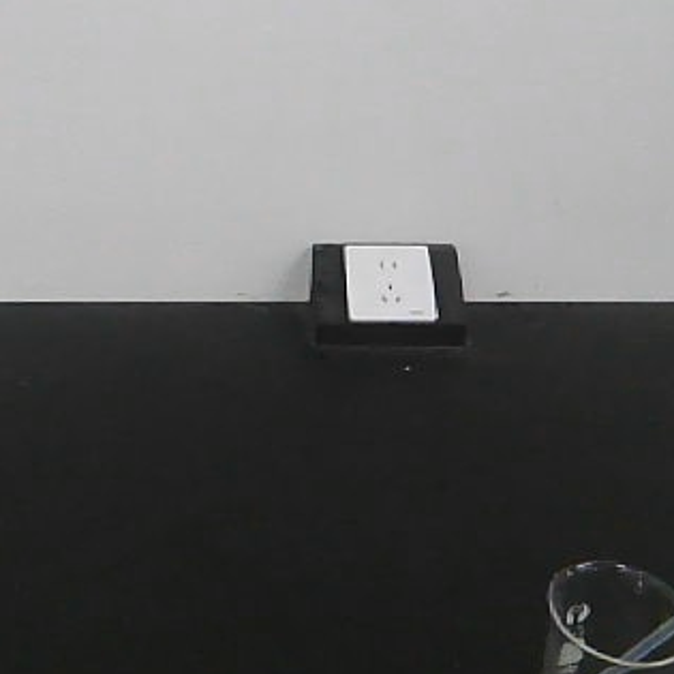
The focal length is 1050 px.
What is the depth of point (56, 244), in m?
1.078
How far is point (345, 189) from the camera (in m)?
1.056
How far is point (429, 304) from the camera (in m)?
1.018
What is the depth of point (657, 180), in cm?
105.9
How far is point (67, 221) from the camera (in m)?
1.065
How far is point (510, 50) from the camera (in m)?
0.996
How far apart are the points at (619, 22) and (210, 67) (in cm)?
38.9
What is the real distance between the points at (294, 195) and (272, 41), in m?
0.158
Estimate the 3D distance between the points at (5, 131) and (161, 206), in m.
0.170
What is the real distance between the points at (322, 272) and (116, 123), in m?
0.252
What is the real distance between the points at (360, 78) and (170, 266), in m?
0.274
